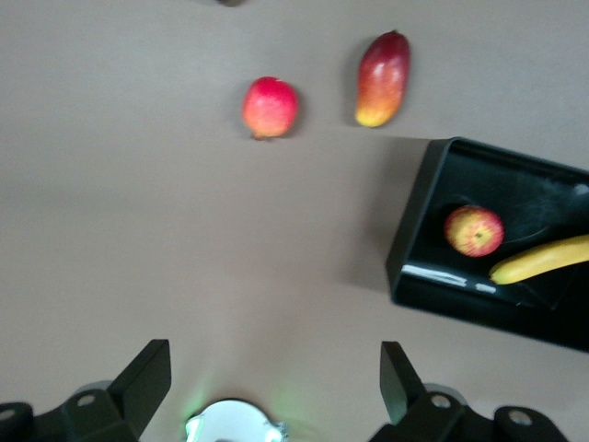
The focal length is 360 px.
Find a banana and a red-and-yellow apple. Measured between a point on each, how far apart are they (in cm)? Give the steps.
Banana: pixel (559, 253), depth: about 52.2 cm
Red-and-yellow apple: pixel (473, 229), depth: about 50.2 cm
Gap in the image plane: about 14.2 cm
Depth gap = 52.2 - 50.2 = 2.0 cm
Total distance = sqrt(gap in the image plane^2 + depth gap^2) = sqrt(14.2^2 + 2.0^2) = 14.3 cm
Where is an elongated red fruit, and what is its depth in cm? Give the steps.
Pixel: (383, 73)
Opposite edges: (375, 126), (389, 33)
Size in the image = sqrt((389 - 375)^2 + (126 - 33)^2) = 94 px
Real size: about 11.8 cm
Distance = focal length * real size / size in the image = 360 * 11.8 / 94 = 45.2 cm
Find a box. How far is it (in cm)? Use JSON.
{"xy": [538, 197], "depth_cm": 54.9}
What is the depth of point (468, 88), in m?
0.51
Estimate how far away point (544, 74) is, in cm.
49.6
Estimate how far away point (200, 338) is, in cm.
66.6
